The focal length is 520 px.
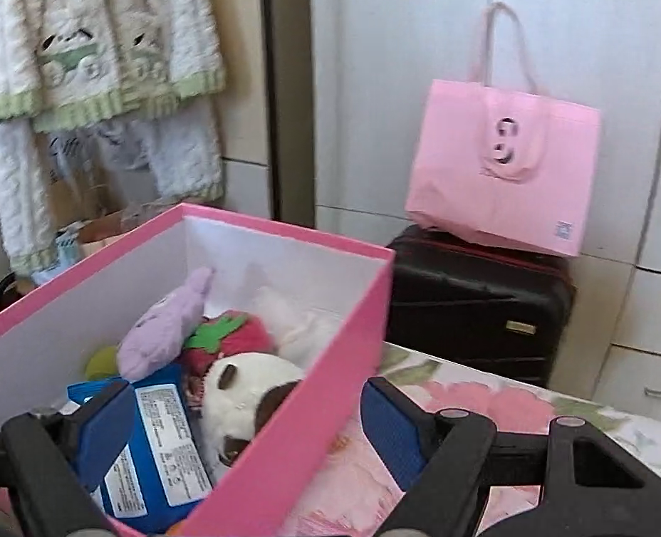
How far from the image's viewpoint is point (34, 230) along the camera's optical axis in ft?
3.16

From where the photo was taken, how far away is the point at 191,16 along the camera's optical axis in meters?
1.02

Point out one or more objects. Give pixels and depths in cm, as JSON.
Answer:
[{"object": "black suitcase", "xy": [481, 300], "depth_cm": 85.8}, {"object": "knitted cardigan", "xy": [95, 7], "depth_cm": 85.6}]

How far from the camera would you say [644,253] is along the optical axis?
0.93 meters

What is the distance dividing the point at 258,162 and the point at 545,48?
747 millimetres

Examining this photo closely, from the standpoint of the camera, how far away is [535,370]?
0.87 meters

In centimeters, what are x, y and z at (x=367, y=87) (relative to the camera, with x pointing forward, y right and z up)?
(100.5, 7.9, 35.3)

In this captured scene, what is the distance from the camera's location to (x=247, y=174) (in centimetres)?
132.4

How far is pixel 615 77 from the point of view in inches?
32.20

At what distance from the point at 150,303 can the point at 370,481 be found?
9.87 inches

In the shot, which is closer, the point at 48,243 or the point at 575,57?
the point at 575,57

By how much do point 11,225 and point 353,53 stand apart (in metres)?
0.78

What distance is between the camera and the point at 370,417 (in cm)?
12.8

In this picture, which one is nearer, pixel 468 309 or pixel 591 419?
pixel 591 419

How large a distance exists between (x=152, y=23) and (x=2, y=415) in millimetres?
942

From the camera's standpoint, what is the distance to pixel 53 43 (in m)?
0.82

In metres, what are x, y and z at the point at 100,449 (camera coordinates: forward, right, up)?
(0.105, -0.050, -0.041)
